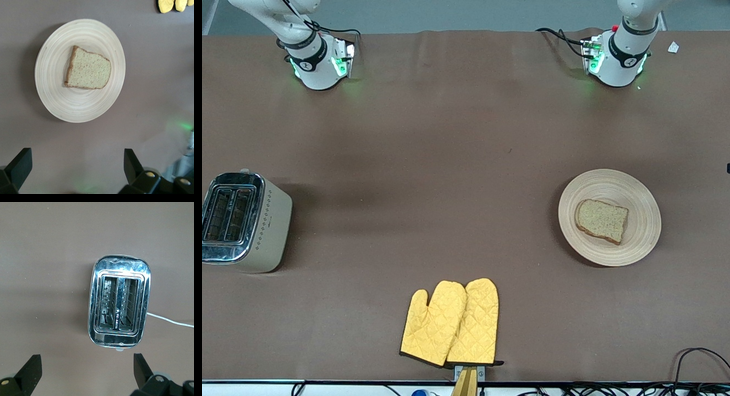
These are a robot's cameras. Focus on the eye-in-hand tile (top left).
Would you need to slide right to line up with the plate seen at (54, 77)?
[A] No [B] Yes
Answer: A
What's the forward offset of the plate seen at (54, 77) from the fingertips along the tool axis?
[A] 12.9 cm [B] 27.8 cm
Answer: B
